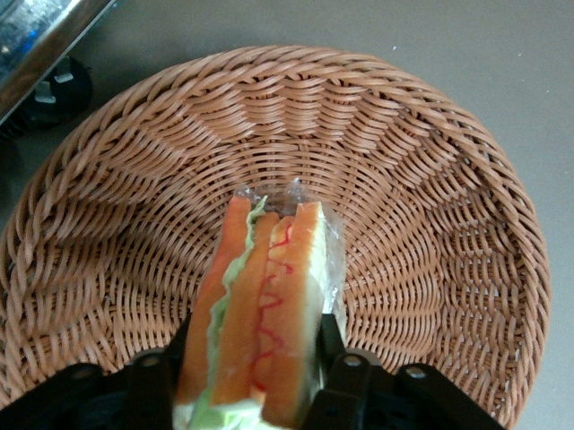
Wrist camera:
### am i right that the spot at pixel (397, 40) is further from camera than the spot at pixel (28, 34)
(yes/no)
yes

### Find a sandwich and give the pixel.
(260, 313)

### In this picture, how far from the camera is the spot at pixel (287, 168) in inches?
Maybe 8.2 in.

